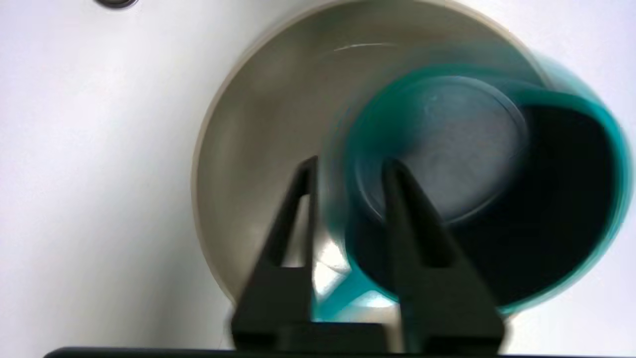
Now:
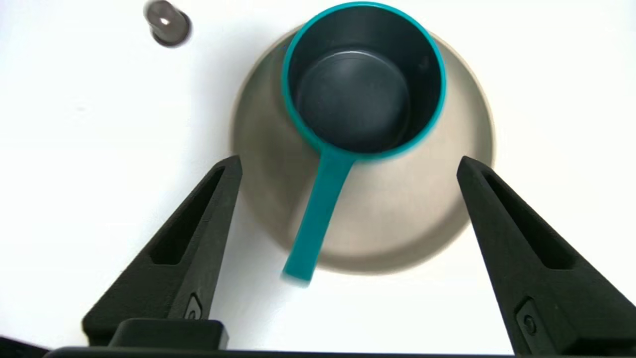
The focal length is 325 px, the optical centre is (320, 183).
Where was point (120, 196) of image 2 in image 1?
[62, 213]
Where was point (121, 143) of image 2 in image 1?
[58, 144]
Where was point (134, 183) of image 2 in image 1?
[78, 199]
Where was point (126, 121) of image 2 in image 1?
[62, 113]
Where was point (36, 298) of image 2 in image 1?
out of view
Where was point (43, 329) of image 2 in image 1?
out of view
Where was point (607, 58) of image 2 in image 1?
out of view
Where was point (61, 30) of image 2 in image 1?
out of view
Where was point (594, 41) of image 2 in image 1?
out of view
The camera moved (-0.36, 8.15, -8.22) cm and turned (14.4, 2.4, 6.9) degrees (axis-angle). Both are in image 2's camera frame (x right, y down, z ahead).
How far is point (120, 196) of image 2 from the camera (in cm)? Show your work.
Same point in image 1: (62, 213)
Lens distortion: small
Without the rotation = (62, 213) rotated by (-14.4, -2.4, -6.9) degrees = (30, 338)
Shift in y = 338 - 196 = 142 px
Pixels from centre = 338 - 183 = 155 px
Depth = (focal length * move down - pixels from centre * move ahead) / shift = (325 * 8.15 - 155 * (-8.22)) / 142 = (2648.75 - (-1274.1)) / 142 = 3922.85 / 142 = 27.6 cm
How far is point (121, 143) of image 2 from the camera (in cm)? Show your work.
Same point in image 1: (58, 144)
Lens distortion: small
Without the rotation = (58, 144) rotated by (-14.4, -2.4, -6.9) degrees = (33, 260)
Shift in y = 260 - 143 = 117 px
Pixels from centre = 260 - 183 = 77 px
Depth = (focal length * move down - pixels from centre * move ahead) / shift = (325 * 8.15 - 77 * (-8.22)) / 117 = (2648.75 - (-632.94)) / 117 = 3281.69 / 117 = 28.0 cm
